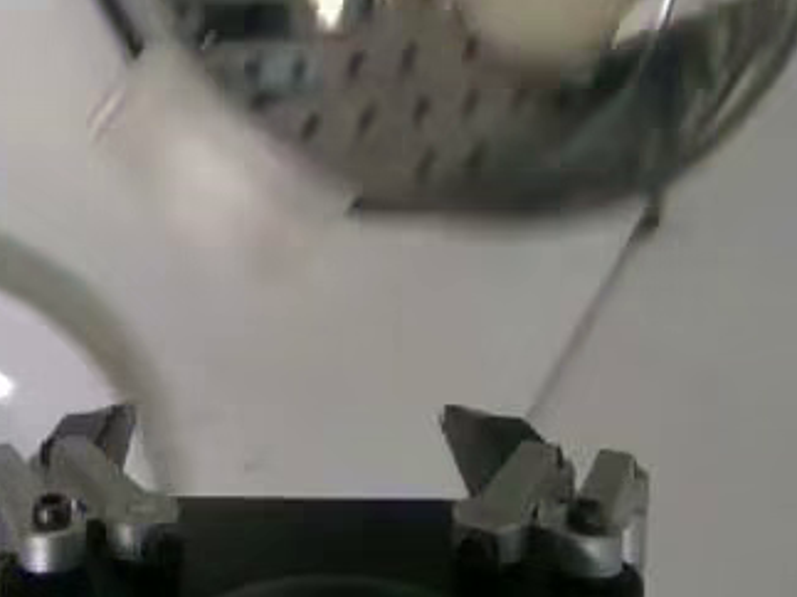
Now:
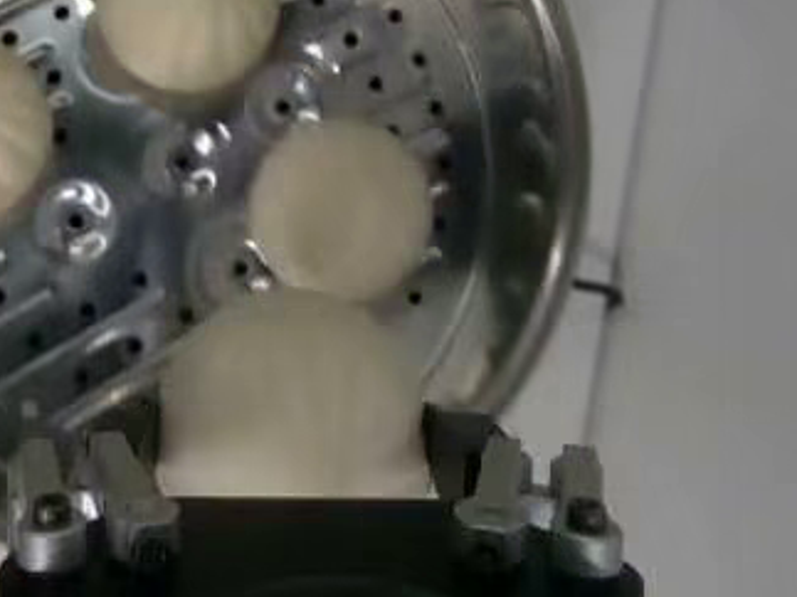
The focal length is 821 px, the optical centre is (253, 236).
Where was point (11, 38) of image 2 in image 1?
out of view
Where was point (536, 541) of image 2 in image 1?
on the gripper
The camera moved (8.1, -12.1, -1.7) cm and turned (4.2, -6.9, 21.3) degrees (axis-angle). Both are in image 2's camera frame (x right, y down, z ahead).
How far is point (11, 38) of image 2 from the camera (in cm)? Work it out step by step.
Match in image 1: out of view, so can't triangulate
Estimated depth ≈ 33.8 cm
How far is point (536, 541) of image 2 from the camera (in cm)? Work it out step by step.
Match in image 1: it moves with the camera, so can't triangulate
Estimated depth ≈ 16.0 cm
